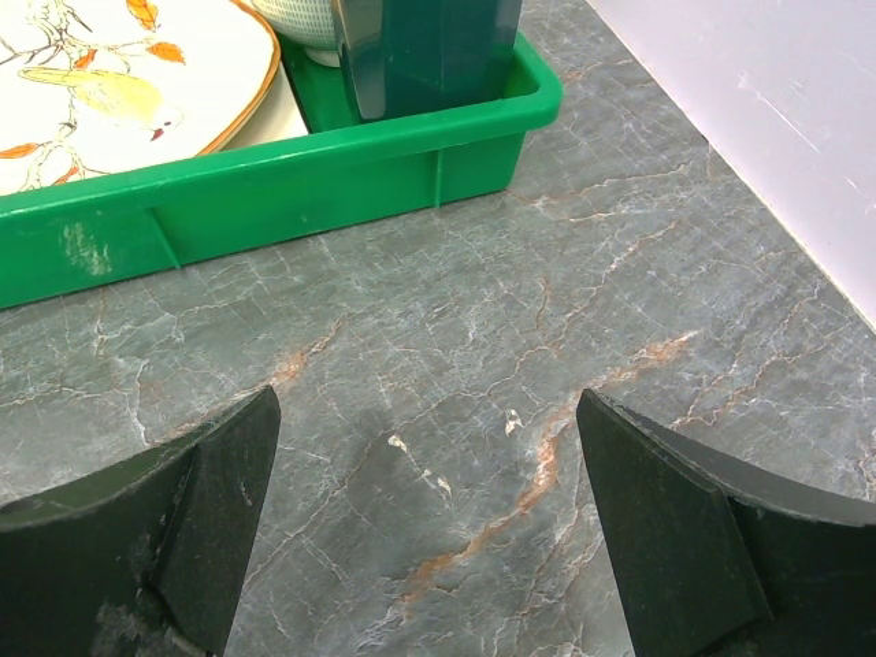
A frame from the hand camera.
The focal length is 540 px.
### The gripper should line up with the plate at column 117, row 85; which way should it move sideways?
left

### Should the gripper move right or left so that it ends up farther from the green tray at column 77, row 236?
right

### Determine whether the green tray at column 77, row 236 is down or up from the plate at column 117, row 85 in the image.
down

